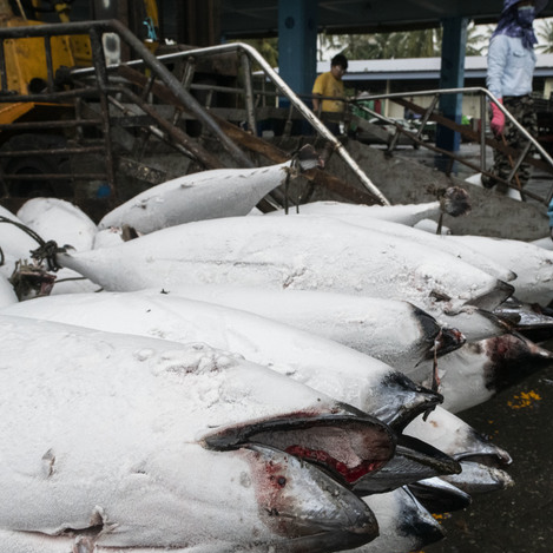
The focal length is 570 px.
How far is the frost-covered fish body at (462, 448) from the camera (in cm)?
123.7
